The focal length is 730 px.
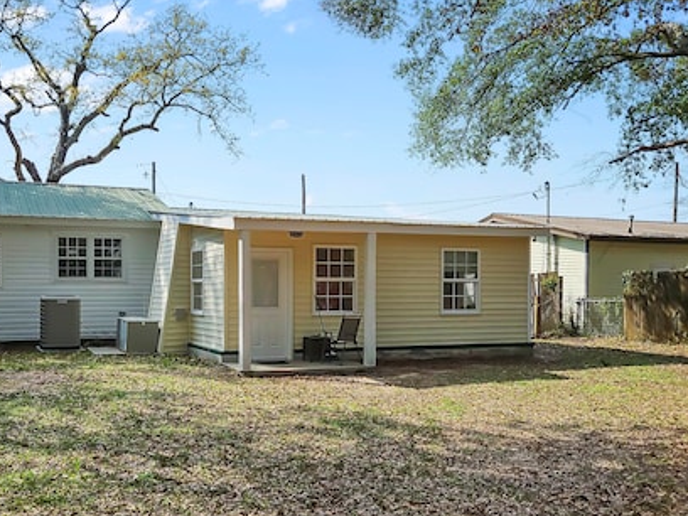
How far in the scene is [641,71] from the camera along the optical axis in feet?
56.4

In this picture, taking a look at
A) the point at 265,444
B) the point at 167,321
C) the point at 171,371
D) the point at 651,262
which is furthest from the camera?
the point at 651,262

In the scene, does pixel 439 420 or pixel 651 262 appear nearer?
pixel 439 420

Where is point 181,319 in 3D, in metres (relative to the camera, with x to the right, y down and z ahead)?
(-3.30, 1.25, 14.51)

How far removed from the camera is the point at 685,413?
9.47 meters

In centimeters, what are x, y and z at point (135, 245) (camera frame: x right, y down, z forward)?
(-479, -29, 1647)

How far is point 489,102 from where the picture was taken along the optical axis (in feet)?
51.5

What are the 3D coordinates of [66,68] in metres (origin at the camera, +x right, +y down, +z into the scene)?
(-10.73, -7.33, 27.76)

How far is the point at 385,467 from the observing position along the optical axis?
6.43 m

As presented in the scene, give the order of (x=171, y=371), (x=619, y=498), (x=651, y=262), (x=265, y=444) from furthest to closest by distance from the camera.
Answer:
(x=651, y=262)
(x=171, y=371)
(x=265, y=444)
(x=619, y=498)

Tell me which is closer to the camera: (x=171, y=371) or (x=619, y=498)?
(x=619, y=498)

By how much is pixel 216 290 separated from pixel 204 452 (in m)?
6.90

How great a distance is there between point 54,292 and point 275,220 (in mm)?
6087

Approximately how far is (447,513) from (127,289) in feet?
40.6

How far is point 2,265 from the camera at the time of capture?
15.0 m

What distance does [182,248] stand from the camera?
14.7 m

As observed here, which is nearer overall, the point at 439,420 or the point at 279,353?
the point at 439,420

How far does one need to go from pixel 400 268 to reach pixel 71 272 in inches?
285

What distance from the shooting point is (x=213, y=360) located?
44.0 feet

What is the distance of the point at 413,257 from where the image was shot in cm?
1484

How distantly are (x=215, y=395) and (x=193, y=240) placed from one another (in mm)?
5541

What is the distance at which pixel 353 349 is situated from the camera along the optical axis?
47.0 feet

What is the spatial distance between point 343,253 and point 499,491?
29.2ft
